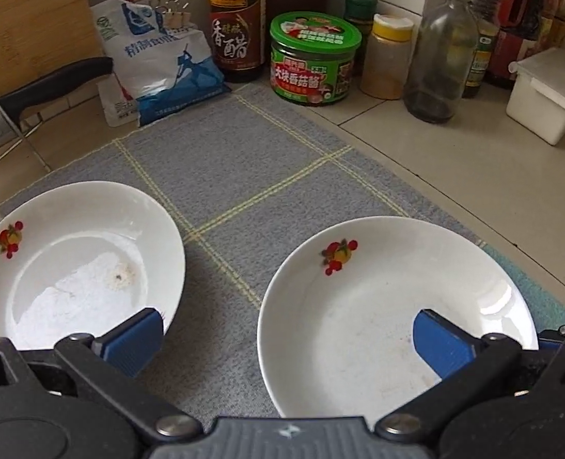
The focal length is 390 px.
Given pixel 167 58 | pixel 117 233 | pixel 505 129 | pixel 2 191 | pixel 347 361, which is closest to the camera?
pixel 347 361

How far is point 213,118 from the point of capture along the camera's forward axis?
0.401 meters

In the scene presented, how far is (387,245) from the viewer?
28.1 cm

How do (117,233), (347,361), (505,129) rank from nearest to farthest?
(347,361) < (117,233) < (505,129)

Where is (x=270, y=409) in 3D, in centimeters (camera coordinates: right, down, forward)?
(-0.7, 10.6, 21.3)

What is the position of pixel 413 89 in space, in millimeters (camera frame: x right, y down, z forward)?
(149, -159, 406)

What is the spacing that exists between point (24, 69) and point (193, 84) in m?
0.187

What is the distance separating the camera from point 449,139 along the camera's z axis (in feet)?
1.307

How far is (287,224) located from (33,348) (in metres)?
0.215

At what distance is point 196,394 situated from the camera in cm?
21.7

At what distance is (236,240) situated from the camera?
11.64 inches

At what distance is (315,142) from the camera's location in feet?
1.236

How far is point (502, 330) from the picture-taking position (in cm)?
23.4

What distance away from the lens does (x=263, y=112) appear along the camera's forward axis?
41.0cm

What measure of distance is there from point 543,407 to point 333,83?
0.403m

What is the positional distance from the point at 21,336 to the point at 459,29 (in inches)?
18.68

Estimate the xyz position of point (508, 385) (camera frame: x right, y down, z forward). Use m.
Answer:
(0.053, 0.037, 0.075)

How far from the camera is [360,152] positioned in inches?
14.56

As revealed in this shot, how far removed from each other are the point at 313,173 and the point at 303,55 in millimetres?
135

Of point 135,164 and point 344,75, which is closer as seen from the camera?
point 135,164

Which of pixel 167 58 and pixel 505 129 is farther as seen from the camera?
pixel 505 129

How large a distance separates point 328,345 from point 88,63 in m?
0.344

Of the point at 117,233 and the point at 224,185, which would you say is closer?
the point at 117,233
